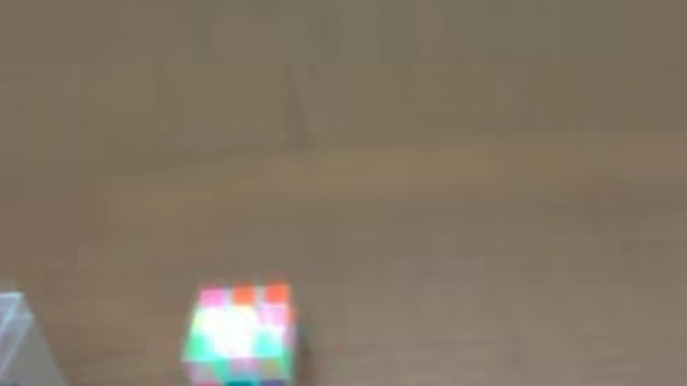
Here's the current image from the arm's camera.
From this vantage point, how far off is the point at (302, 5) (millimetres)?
about 576 mm

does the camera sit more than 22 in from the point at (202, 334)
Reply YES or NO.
NO

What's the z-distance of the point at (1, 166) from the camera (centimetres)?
about 68.9 cm

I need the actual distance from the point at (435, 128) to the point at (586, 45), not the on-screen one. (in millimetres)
about 148 mm

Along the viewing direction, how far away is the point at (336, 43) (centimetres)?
about 59.4 cm

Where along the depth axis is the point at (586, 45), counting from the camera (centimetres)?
about 58.2 cm

